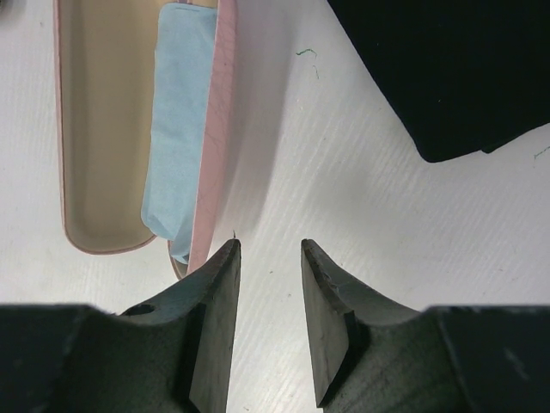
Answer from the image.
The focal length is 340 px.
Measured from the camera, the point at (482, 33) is 0.145 m away.
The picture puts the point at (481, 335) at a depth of 0.033 m.
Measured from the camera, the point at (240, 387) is 0.264 m away.
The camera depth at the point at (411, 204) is 0.192 m.
